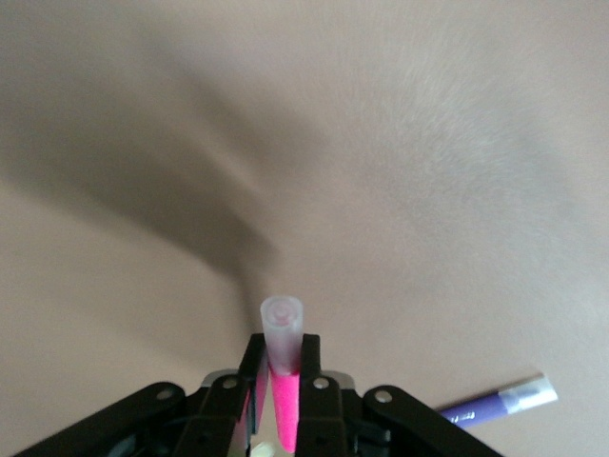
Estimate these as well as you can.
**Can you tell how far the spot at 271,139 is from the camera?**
14.8 centimeters.

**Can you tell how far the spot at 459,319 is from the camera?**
22.0 centimeters.

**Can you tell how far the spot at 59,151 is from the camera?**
14.7 centimeters.

